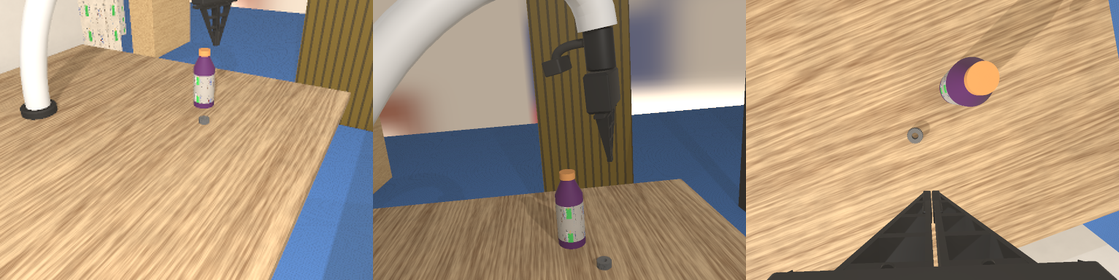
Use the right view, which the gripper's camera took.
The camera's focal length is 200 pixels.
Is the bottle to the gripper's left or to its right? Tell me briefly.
Right!
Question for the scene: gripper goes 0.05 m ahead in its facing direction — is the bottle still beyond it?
No
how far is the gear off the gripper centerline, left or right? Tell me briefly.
Best guess: 0.025 m to the left.
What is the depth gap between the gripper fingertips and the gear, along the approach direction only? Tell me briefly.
Something like 0.178 m.
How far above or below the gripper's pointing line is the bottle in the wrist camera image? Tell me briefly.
Estimate: 0.093 m up.
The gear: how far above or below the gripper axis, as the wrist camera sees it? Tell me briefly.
0.019 m up in the tool frame.
